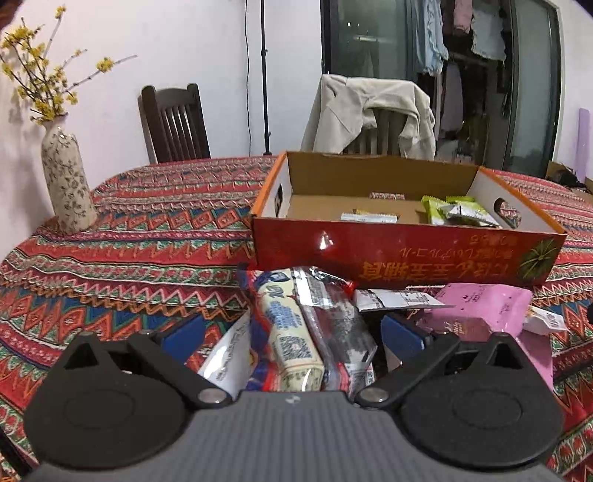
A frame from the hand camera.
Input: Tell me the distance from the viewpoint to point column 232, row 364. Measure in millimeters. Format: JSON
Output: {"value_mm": 169}
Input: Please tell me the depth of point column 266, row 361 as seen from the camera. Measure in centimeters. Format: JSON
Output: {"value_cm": 13.5}
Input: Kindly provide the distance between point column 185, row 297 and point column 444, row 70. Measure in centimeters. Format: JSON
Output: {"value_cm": 347.2}
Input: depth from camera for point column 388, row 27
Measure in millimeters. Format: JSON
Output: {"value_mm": 1465}
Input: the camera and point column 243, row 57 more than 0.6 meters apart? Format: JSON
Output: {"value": true}
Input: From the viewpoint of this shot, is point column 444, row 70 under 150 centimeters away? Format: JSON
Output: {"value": false}
